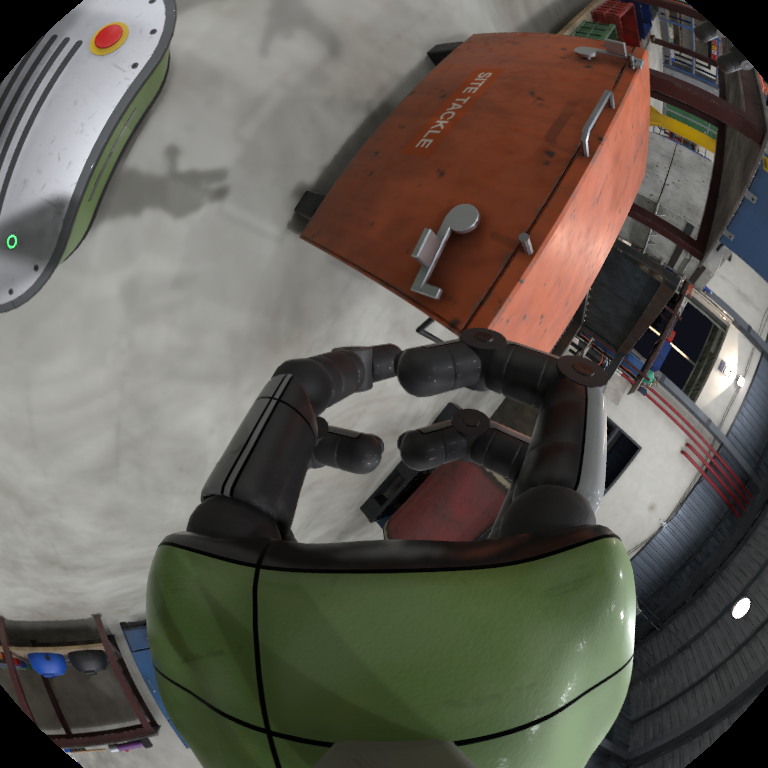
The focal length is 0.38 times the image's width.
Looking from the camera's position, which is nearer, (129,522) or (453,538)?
(129,522)

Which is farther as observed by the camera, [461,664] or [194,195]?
[194,195]

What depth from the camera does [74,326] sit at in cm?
36.4

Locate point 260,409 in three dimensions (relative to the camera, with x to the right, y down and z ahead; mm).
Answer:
(-29, 6, 64)

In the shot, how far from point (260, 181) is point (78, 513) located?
46.49 inches

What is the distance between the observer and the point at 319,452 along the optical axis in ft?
0.358

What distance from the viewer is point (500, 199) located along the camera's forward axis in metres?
0.304

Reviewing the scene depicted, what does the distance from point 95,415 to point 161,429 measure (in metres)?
0.212

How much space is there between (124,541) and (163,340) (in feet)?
3.144

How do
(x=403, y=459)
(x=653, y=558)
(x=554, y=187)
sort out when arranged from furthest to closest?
(x=653, y=558) > (x=554, y=187) > (x=403, y=459)

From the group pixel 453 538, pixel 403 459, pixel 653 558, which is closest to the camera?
pixel 403 459

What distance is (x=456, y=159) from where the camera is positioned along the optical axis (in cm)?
34.5

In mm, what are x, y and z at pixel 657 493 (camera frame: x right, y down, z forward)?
(6674, 2672, 4590)

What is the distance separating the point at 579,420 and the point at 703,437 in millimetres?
8780

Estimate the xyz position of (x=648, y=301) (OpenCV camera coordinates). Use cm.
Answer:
(174.7, -54.5, 132.9)

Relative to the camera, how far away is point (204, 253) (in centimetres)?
50.8

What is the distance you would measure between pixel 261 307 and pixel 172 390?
1.085 feet

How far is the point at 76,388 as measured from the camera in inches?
16.69

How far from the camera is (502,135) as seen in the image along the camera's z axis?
11.89 inches

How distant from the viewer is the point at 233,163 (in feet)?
1.377

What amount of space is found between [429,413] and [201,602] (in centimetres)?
189.0

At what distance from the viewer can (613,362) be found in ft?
7.831

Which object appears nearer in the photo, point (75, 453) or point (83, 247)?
point (83, 247)
